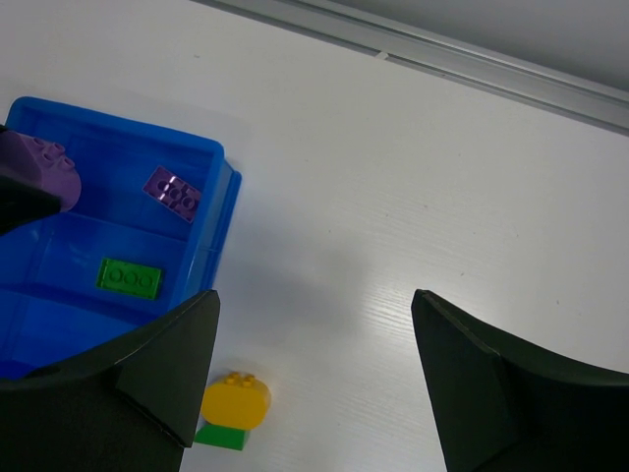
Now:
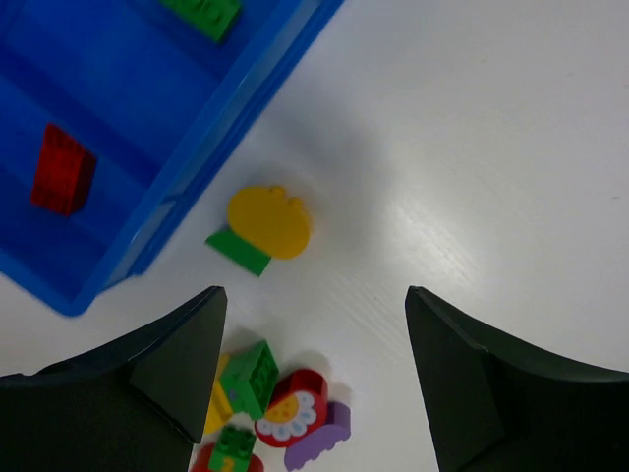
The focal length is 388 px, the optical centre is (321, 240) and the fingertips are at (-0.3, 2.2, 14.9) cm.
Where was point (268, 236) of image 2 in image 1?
[237, 415]
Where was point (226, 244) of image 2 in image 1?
[210, 436]
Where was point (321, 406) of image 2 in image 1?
out of view
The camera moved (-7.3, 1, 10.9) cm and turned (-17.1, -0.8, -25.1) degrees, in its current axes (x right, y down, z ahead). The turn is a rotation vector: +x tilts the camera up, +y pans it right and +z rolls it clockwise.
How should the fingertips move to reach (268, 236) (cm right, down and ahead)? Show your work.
Same point in image 1: (237, 415)
Lens distortion: small
With the camera's turn undone = (237, 415) rotated by (17.1, 0.8, 25.1) degrees = (210, 246)
Parallax in x = 210 - 268 = -58 px
Pixels from centre = 210 - 321 = -111 px
Depth = (focal length * move right - pixels from centre * move ahead) / parallax = (388 * (-7.3) - (-111) * 10.9) / (-58) = (-2832.4 - (-1209.9)) / (-58) = -1622.5 / (-58) = 28.0 cm
Right of the camera = (x - centre x) * depth / focal length = (268 - 321) * 28.0 / 388 = -3.8 cm
Down from the camera = (y - centre y) * depth / focal length = (236 - 240) * 28.0 / 388 = -0.3 cm
Offset = (right, down, depth) - fingertips = (-3.8, -0.3, 28.0) - (-0.3, 2.2, 14.9) = (-3.5, -2.5, 13.1) cm
Between the fingers? no
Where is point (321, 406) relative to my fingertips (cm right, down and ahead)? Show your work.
Same point in image 1: out of view, so can't triangulate
Depth ≈ 30.1 cm
Right of the camera = (x - centre x) * depth / focal length = (321 - 321) * 30.1 / 388 = 0.0 cm
Down from the camera = (y - centre y) * depth / focal length = (406 - 240) * 30.1 / 388 = 12.9 cm
Offset = (right, down, depth) - fingertips = (0.0, 12.9, 30.1) - (-0.3, 2.2, 14.9) = (0.3, 10.7, 15.2) cm
Between the fingers? no
